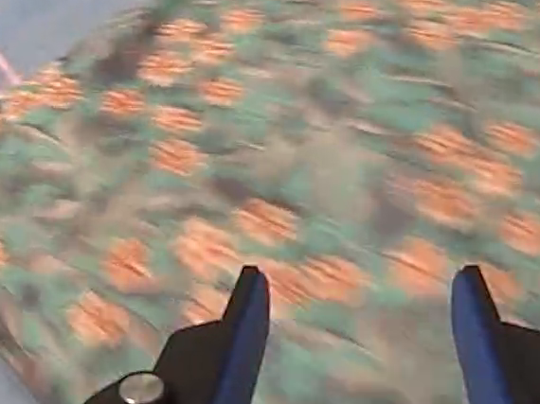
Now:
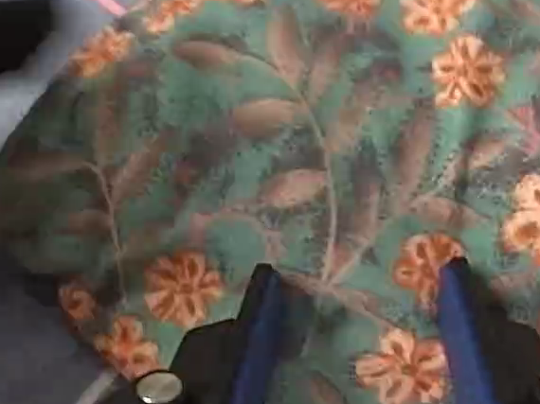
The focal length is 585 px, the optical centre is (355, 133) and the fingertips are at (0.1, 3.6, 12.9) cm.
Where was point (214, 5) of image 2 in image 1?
[49, 108]
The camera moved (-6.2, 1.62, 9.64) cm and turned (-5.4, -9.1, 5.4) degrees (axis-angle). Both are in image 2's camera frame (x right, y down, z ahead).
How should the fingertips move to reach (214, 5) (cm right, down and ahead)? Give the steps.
Match in image 1: (49, 108)
Lens distortion: too large to triangulate
Depth ≈ 17.7 cm
Right of the camera ≈ -4.4 cm
Down from the camera ≈ -4.0 cm
From the fingertips = (right, down, depth) − fingertips = (-4.4, -4.0, 17.7) − (0.1, 3.6, 12.9) = (-4.5, -7.6, 4.8) cm
Is that point where the fingertips would close? no
